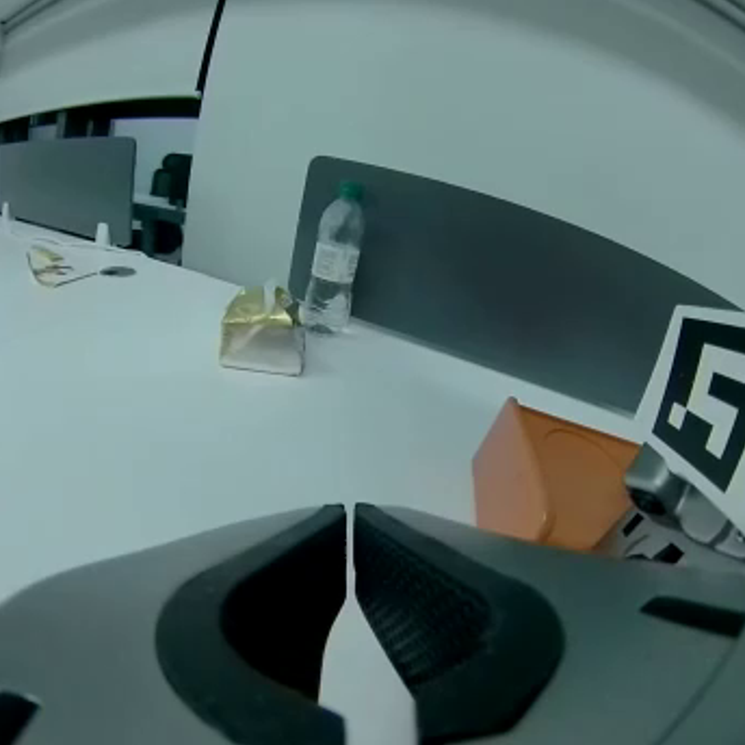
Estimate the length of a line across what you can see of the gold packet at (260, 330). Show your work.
Real size ≈ 8.8 cm
Opposite edges: (221, 330), (304, 330)
Size in the image = 304 - 221 = 83 px
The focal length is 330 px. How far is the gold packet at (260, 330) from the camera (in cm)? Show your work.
Depth = focal length × real size / size in the image = 330 × 8.8 / 83 = 35.0 cm
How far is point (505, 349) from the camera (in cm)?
48.6
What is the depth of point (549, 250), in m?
0.411
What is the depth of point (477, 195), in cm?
41.5
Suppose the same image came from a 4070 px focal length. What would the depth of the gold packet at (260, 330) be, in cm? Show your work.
Depth = focal length × real size / size in the image = 4070 × 8.8 / 83 = 431.5 cm
